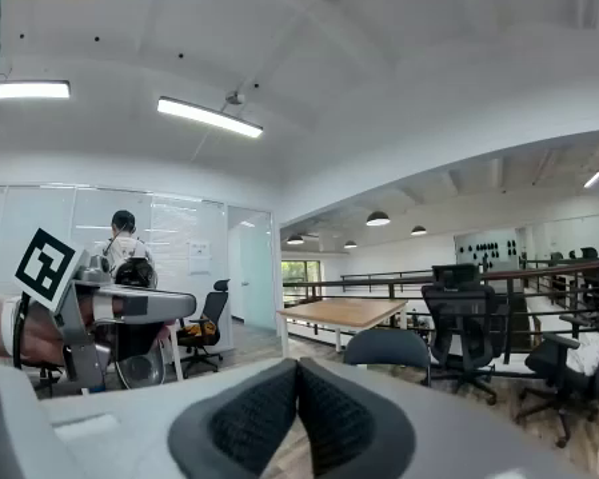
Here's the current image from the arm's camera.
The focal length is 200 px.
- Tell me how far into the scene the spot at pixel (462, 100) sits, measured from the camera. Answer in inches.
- About 64.6 inches
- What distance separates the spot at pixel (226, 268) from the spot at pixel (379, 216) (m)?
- About 3.163 metres
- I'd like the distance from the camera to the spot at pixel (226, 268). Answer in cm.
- About 304.6 centimetres
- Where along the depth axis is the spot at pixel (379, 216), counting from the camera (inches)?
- About 159.9 inches
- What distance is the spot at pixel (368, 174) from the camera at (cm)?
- About 256.2 centimetres
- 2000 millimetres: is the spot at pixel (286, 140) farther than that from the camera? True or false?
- True
